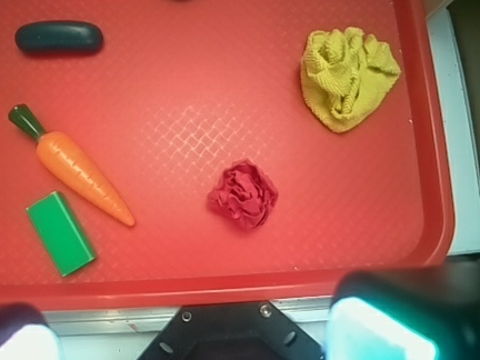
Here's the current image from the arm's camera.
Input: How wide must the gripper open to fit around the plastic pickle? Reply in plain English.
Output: My estimate is 2.4 cm.
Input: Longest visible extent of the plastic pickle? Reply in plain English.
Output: My estimate is 7.1 cm.
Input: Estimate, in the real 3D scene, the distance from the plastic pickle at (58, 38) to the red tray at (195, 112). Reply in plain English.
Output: They're about 12.3 cm apart.
